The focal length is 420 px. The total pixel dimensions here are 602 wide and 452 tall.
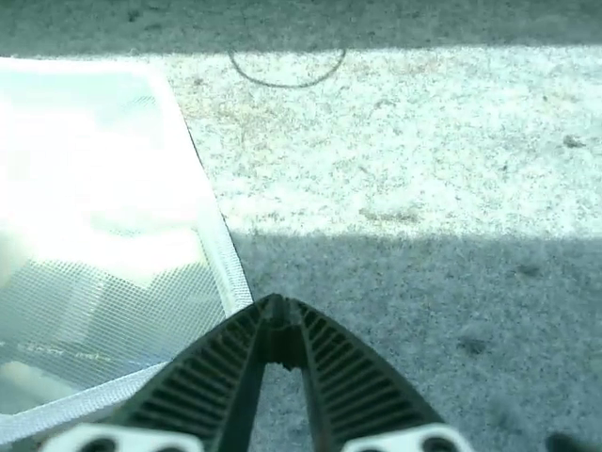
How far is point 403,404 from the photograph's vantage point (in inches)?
3.34

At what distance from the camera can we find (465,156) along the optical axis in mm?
279

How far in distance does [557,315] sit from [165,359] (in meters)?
0.211

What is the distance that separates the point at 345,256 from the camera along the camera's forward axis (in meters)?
0.247

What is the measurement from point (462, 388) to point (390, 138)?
159 mm

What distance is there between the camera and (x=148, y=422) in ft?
0.258

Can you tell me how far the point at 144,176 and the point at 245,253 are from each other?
8.7cm

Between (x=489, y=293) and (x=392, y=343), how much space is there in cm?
6.2

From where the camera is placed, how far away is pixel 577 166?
0.275 meters

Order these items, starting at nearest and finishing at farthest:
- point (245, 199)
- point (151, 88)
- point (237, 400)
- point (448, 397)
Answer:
point (237, 400)
point (448, 397)
point (245, 199)
point (151, 88)

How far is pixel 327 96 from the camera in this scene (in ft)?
0.993

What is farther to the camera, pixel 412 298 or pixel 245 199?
pixel 245 199

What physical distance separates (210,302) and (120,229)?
0.074 metres

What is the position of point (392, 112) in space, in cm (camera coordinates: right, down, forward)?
(5.6, -7.9, 29.6)

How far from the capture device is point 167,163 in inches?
10.92

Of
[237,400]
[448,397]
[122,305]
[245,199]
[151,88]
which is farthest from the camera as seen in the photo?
[151,88]

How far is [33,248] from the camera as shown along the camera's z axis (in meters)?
0.250

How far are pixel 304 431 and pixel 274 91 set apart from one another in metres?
0.221

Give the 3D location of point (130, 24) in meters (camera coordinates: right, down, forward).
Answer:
(-0.145, -0.161, 0.338)

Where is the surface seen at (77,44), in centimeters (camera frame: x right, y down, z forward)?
(-18.2, -14.0, 32.8)

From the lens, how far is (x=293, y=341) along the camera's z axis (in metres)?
0.114

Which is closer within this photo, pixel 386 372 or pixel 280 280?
pixel 386 372
